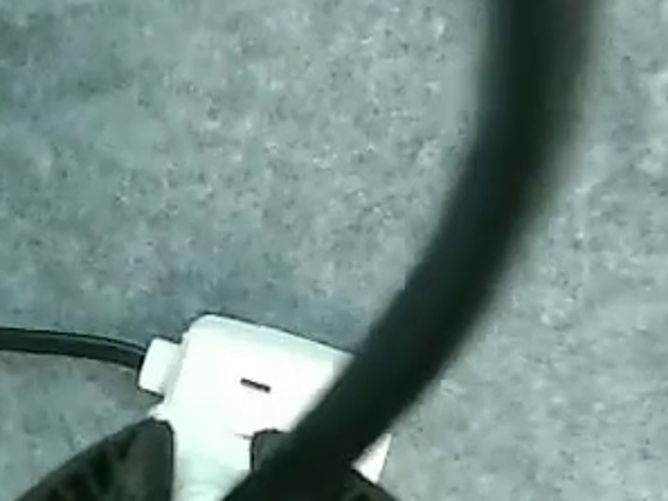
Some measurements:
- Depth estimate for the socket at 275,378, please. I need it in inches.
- 8 in
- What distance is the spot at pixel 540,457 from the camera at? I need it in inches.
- 9 in
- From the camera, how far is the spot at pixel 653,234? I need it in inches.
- 9 in
